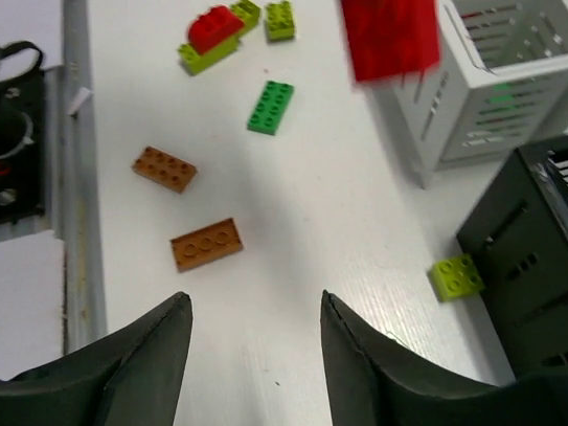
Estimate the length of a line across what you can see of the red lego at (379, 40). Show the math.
Physical span ≈ 3.4 cm
Edges: (348, 42), (439, 38)
Span in the image = √((439 - 348)² + (42 - 38)²) = 91 px
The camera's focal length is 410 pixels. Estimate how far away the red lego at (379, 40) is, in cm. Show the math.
Depth = focal length · physical span / span in the image = 410 · 3.4 / 91 = 15.3 cm
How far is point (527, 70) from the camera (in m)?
0.272
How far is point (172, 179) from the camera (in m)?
0.416
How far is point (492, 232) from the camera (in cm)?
30.5
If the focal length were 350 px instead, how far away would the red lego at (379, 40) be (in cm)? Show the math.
Depth = focal length · physical span / span in the image = 350 · 3.4 / 91 = 13.1 cm
